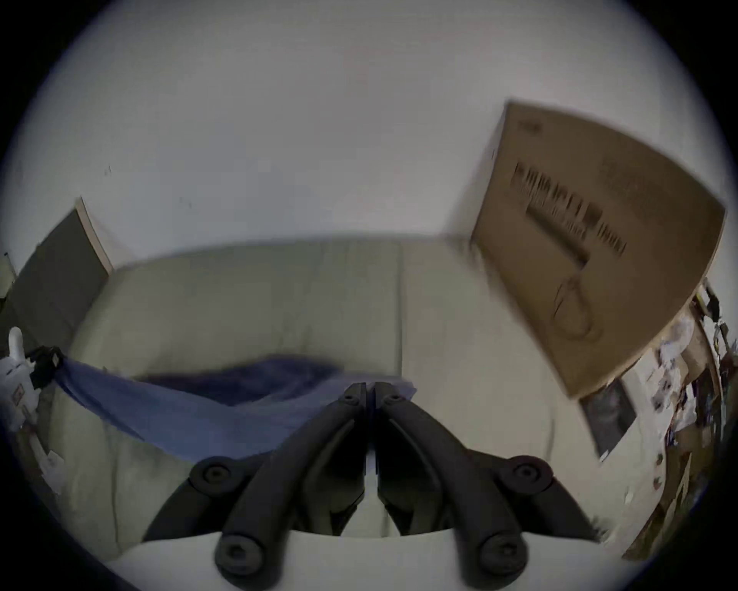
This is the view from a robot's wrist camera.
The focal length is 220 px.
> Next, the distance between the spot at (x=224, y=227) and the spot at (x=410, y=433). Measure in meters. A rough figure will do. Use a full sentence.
A straight line from the spot at (x=224, y=227) to the spot at (x=410, y=433) would be 0.70 metres long.
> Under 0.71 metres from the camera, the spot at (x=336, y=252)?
Yes
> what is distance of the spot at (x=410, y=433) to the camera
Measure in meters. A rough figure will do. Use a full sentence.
From the lens, the spot at (x=410, y=433) is about 0.07 metres away.
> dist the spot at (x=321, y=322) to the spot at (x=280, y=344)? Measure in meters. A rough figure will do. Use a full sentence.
The distance separating the spot at (x=321, y=322) and the spot at (x=280, y=344) is roughly 0.08 metres.
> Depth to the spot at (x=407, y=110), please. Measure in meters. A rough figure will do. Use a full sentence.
The spot at (x=407, y=110) has a depth from the camera of 0.40 metres.
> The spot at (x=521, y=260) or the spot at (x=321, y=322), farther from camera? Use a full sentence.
Between the spot at (x=521, y=260) and the spot at (x=321, y=322), the more distant from the lens is the spot at (x=521, y=260).
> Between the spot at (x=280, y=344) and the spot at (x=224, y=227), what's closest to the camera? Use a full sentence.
Looking at the spot at (x=280, y=344) and the spot at (x=224, y=227), what sits nearer the lens is the spot at (x=280, y=344).
